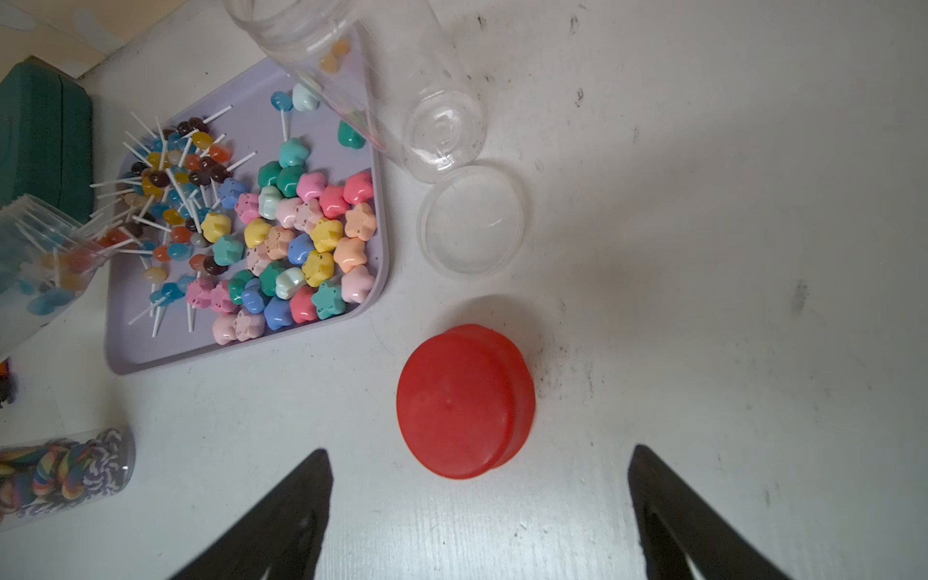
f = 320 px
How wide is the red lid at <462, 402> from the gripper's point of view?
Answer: 0.072 metres
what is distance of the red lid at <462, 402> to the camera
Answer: 0.157 metres
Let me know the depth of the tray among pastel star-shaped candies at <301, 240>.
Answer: 0.232 metres
